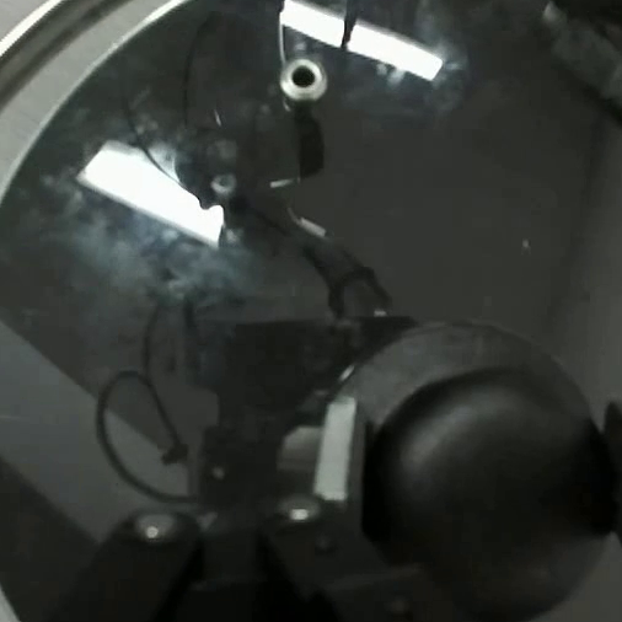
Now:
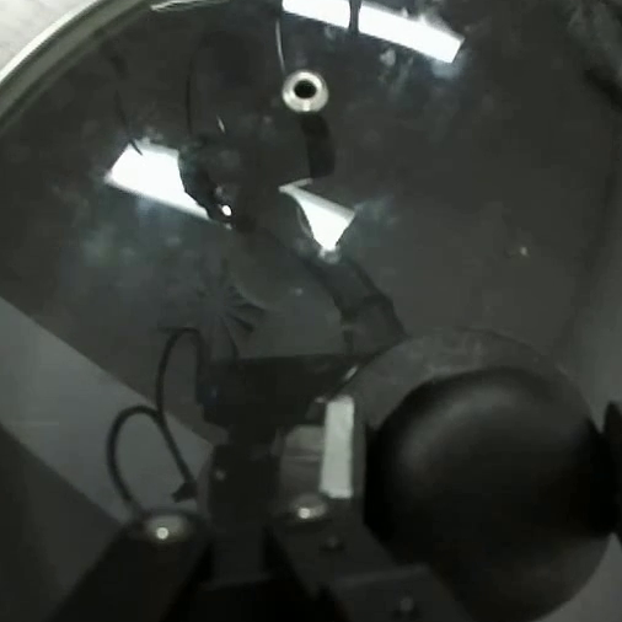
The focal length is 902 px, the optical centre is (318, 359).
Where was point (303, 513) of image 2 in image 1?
on the gripper
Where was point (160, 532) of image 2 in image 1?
on the gripper
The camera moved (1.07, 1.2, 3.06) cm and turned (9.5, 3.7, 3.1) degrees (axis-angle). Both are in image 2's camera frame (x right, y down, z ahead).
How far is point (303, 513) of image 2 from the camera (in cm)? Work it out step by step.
In image 1: it moves with the camera, so can't triangulate
Estimated depth ≈ 12.3 cm
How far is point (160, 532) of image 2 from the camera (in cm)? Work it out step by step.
In image 1: it moves with the camera, so can't triangulate
Estimated depth ≈ 11.6 cm
